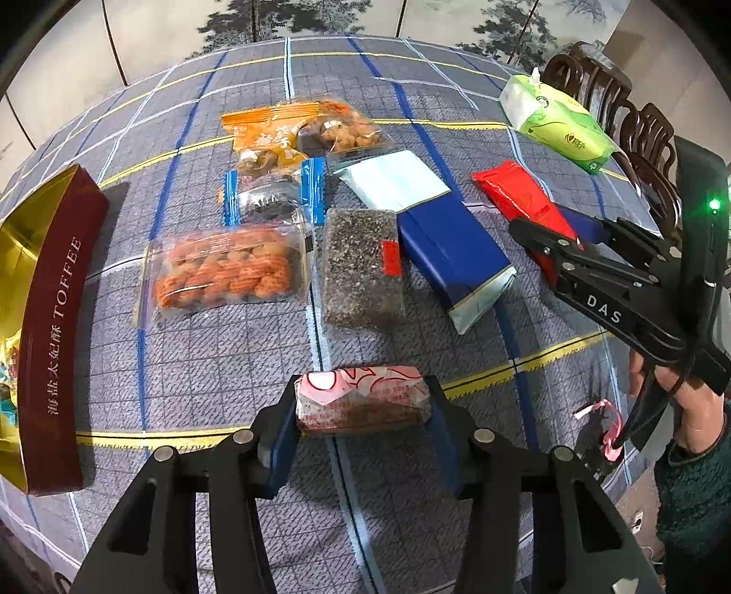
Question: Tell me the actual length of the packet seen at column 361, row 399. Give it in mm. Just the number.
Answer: 49

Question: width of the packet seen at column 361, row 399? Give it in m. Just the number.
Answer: 0.024

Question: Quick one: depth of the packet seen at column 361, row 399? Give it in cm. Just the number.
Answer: 9.7

